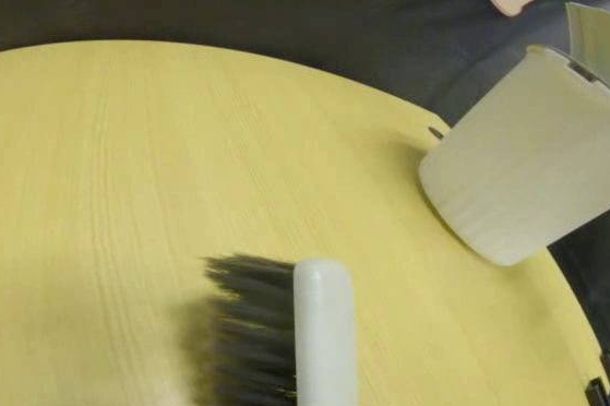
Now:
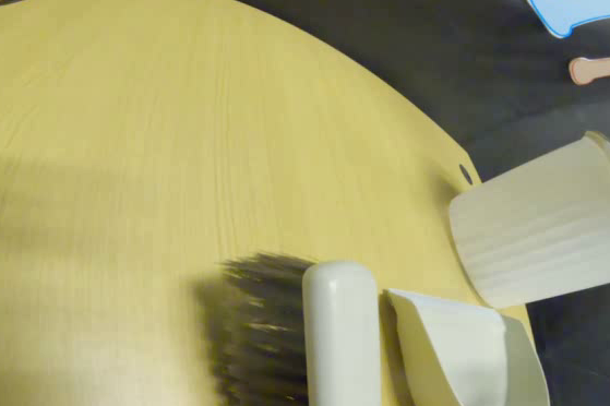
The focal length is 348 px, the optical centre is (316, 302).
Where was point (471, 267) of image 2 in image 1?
[461, 228]
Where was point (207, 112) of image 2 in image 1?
[92, 153]
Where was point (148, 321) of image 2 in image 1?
[48, 369]
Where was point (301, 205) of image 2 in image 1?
[210, 211]
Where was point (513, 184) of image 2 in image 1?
[475, 124]
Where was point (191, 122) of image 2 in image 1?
[75, 168]
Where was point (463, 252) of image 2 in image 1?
[447, 213]
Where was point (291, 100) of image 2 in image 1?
[191, 113]
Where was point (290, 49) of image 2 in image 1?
[189, 66]
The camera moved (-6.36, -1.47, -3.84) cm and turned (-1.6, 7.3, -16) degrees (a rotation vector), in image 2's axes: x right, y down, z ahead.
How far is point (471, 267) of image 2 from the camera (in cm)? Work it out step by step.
Match in image 1: (461, 228)
Lens distortion: too large to triangulate
Depth ~ 44.8 cm
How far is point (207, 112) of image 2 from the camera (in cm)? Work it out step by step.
Match in image 1: (92, 153)
Lens distortion: too large to triangulate
Depth ~ 20.1 cm
